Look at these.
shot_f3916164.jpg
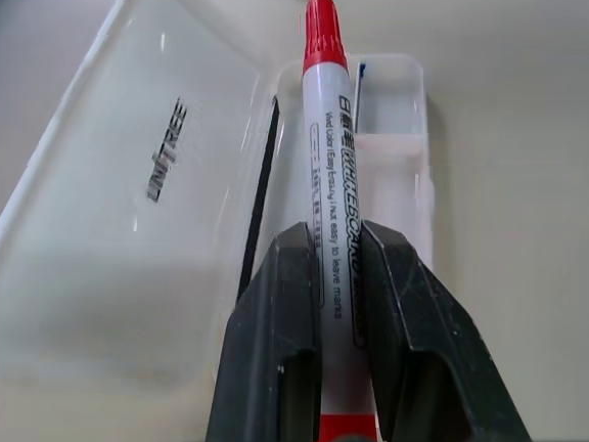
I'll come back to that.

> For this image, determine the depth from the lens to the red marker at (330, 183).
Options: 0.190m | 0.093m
0.093m
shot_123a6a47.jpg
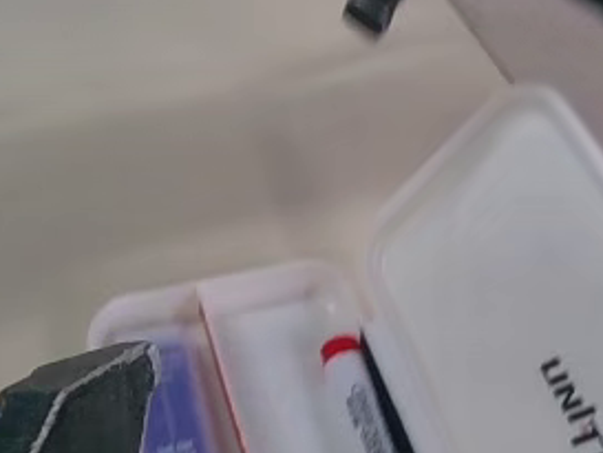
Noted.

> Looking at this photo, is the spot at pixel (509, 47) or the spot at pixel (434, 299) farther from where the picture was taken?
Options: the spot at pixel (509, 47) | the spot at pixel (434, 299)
the spot at pixel (509, 47)
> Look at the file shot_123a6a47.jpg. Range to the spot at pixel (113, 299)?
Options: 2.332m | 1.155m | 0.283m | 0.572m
0.283m
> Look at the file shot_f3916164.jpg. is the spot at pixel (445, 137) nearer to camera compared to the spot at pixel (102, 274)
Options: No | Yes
No
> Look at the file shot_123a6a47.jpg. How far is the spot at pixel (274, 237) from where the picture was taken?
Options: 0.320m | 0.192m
0.320m
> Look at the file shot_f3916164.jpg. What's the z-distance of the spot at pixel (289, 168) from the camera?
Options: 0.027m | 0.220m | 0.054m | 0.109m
0.220m
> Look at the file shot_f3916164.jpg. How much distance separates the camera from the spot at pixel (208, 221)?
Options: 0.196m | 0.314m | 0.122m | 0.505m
0.196m
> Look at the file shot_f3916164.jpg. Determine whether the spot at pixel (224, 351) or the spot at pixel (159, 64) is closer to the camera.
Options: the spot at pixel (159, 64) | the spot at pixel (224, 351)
the spot at pixel (224, 351)
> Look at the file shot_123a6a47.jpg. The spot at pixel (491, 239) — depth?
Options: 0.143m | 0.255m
0.255m
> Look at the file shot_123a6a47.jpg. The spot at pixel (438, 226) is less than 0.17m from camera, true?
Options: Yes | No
No
